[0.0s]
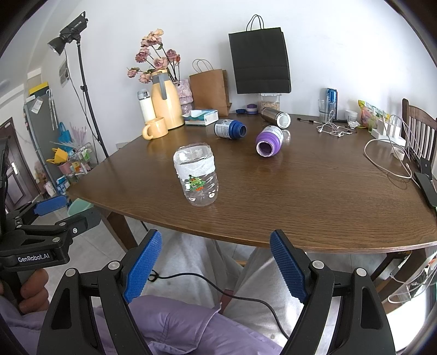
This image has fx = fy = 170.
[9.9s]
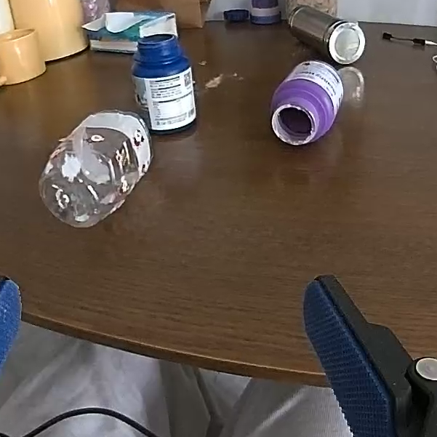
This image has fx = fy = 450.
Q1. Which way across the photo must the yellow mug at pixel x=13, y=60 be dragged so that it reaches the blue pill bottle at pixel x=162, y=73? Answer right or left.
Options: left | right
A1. right

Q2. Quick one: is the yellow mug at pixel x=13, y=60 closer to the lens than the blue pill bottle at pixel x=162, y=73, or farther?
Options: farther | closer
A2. farther

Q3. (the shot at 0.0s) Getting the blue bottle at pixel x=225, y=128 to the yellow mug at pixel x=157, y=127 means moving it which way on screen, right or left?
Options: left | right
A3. left

